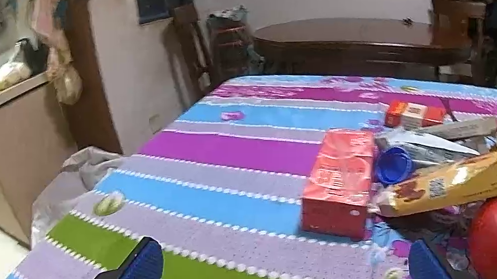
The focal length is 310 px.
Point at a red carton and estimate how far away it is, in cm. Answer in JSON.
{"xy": [340, 182], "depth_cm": 26.8}
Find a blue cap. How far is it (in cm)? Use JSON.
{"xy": [395, 166], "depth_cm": 30.7}
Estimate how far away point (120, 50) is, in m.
1.293
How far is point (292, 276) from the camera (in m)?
0.223
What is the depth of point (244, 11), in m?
2.028
